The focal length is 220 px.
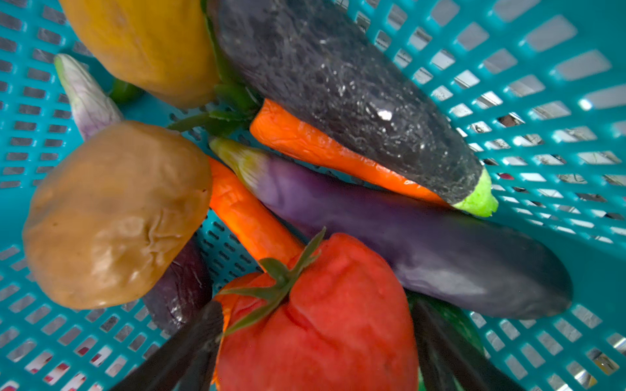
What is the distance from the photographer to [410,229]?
0.365 ft

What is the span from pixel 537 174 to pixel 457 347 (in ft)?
0.256

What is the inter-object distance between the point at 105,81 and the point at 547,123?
218 mm

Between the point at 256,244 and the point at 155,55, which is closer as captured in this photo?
the point at 155,55

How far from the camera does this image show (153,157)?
92 mm

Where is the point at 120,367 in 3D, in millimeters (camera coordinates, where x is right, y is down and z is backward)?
(-120, 103, -134)

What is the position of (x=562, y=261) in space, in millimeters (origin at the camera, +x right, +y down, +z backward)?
(130, 37, -115)

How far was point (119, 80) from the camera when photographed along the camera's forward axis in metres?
0.132

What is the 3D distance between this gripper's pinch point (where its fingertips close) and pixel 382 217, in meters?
0.054

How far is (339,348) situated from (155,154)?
9.9cm

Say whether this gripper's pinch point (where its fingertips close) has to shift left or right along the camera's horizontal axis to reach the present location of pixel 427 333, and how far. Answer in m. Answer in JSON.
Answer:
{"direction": "right", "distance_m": 0.041}

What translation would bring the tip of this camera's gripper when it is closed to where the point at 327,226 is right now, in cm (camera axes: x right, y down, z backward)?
(0.7, -3.1, -2.4)

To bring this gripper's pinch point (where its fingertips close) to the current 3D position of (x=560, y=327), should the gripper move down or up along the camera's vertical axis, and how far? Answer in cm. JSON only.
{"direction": "down", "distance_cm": 1.8}

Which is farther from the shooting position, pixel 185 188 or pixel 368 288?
pixel 185 188

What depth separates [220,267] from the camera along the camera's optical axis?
0.580 ft

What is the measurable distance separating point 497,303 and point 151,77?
0.612 ft

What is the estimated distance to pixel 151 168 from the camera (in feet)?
0.300

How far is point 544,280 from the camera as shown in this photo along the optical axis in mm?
103

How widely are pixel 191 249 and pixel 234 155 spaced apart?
7.5cm

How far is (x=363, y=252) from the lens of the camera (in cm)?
8.7

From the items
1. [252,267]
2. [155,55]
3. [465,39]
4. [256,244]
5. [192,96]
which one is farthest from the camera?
[252,267]

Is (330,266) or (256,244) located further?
(256,244)

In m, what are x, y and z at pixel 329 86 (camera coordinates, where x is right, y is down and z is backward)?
(0.005, -0.036, -0.082)

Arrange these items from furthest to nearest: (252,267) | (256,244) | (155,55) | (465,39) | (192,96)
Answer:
(252,267) → (256,244) → (192,96) → (155,55) → (465,39)

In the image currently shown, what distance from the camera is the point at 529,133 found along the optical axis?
78 millimetres

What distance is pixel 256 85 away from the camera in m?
0.090

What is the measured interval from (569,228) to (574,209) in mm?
15
